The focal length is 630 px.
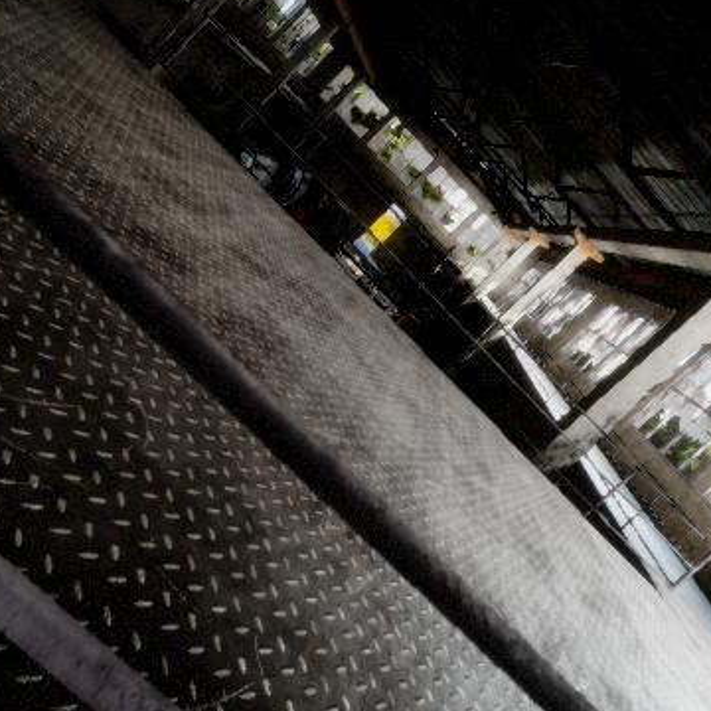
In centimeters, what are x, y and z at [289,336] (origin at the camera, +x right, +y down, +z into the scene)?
(-29, -9, 301)

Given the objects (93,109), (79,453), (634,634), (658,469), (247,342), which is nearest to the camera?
(79,453)

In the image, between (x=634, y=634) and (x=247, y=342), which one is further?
(x=634, y=634)

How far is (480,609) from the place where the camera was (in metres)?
0.52

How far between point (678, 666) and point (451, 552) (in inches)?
107

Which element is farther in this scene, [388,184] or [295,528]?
[388,184]

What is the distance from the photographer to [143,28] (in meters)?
22.2

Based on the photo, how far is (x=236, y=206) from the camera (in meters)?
4.13

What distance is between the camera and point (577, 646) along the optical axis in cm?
287

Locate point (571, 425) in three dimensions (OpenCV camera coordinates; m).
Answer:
(3.14, 1.00, 8.82)

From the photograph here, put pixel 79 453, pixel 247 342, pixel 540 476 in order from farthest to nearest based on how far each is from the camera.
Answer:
pixel 540 476 > pixel 247 342 > pixel 79 453

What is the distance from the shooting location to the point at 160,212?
2932 millimetres

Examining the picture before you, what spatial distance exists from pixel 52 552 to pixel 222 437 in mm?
722

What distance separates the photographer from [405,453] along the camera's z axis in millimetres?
3053

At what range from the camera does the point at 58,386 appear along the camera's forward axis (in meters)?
1.52

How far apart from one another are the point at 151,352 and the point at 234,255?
4.73 feet

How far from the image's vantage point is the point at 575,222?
27.4 metres

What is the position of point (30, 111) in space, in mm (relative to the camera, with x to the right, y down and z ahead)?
(-1249, -964, 2636)

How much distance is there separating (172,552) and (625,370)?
8497mm

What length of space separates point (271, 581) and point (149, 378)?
65 centimetres

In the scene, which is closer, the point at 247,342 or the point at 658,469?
the point at 247,342

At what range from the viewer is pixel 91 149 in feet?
9.36

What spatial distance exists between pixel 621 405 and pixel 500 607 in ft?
22.8
